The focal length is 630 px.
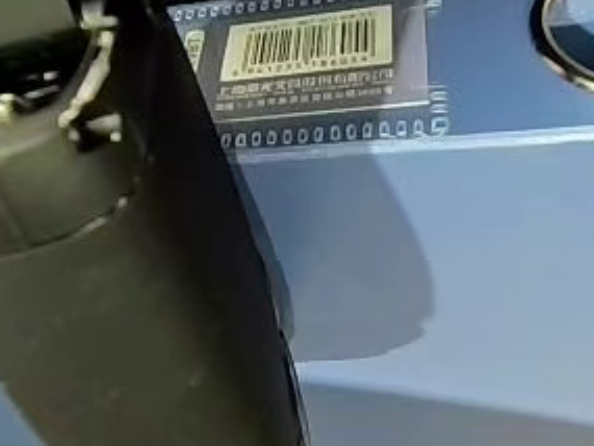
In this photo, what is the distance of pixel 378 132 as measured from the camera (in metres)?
0.086

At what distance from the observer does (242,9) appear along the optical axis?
104mm

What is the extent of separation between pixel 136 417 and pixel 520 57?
6.8 centimetres

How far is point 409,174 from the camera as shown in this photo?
0.285 ft

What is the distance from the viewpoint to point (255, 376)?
77 millimetres

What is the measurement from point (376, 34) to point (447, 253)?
0.114 feet

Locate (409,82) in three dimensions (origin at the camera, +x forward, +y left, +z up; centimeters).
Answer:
(9.0, -1.6, 2.0)

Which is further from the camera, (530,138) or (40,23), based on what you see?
(530,138)

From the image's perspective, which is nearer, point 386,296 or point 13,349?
point 13,349

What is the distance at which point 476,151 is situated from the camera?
0.084 m

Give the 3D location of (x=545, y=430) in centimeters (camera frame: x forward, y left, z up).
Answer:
(12.4, -4.6, -3.8)

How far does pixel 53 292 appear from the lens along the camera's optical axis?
6.0cm

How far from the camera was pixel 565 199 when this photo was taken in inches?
3.47

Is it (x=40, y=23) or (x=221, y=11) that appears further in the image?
(x=221, y=11)

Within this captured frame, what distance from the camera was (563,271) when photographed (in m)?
0.097

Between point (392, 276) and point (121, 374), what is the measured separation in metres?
0.047

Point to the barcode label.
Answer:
(303,57)

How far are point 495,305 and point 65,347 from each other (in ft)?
0.217
